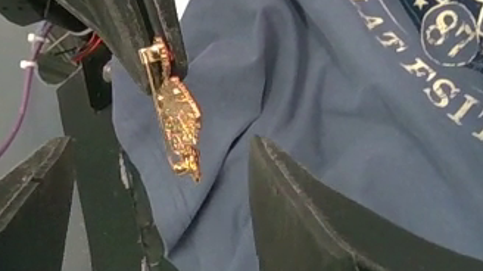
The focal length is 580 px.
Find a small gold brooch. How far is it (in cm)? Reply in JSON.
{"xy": [175, 114], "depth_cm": 16.7}
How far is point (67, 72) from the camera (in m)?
0.555
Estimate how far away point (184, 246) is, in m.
0.393
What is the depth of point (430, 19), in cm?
32.6
